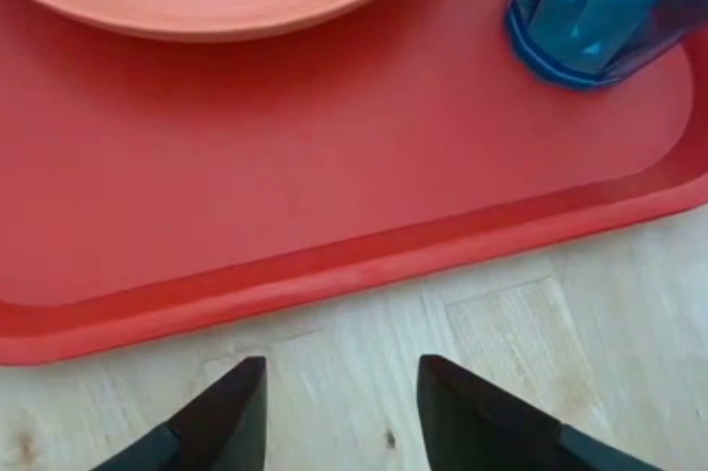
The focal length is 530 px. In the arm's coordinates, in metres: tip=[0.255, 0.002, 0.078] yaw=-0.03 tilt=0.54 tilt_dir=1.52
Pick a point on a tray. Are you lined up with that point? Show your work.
Tray: at (108, 190)
Spot straight below the gripper: (315, 379)
Offset right in the picture ~ -0.076 m
Offset up in the picture ~ 0.069 m
Picture right, in the arm's axes = (cos(yaw), sin(yaw)) = (cos(-0.03), sin(-0.03)) = (1.000, -0.030)
Picture up, in the arm's axes = (-sin(yaw), cos(yaw)) = (0.030, 1.000)
Move = offset right * picture right + offset up * picture up = -0.076 * (1.000, -0.030) + 0.069 * (0.030, 1.000) = (-0.074, 0.071) m
Target = tip + move = (0.255, 0.002) + (-0.074, 0.071) = (0.181, 0.073) m
Length of the move = sqrt((-0.074)**2 + 0.071**2) = 0.103 m
Lined up (within 0.02 m)? 0.103 >= 0.02, so no
